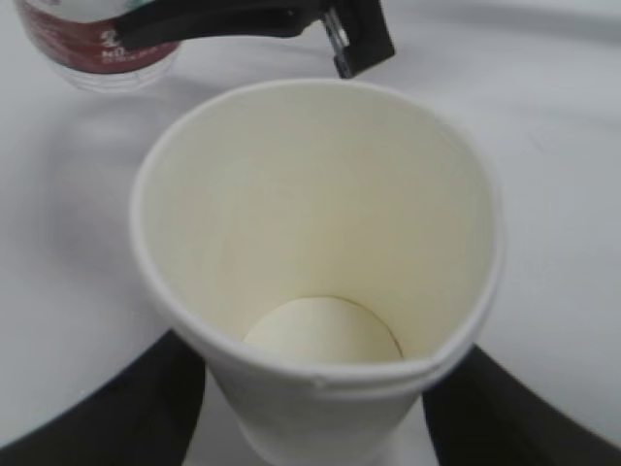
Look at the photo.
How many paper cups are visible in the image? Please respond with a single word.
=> One
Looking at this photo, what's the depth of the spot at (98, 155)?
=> 25.1 centimetres
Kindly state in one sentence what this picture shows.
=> The picture shows a close view from above of an empty pale cup between dark gripper fingers, with a black object and a red-labelled clear container behind it.
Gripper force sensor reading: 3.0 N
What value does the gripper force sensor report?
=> The gripper force sensor reports 3.0 N.
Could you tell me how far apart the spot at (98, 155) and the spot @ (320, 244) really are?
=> 16.1 centimetres
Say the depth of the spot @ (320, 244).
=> 14.5 centimetres
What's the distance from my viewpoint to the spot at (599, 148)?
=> 24.5 centimetres
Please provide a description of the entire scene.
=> An empty, off-white cup stands upright on a pale surface, with dark gripper fingers visible on either side of its lower part. Behind it lies a black object with a small metallic detail. A partly visible transparent container with a red label appears in the upper left corner.
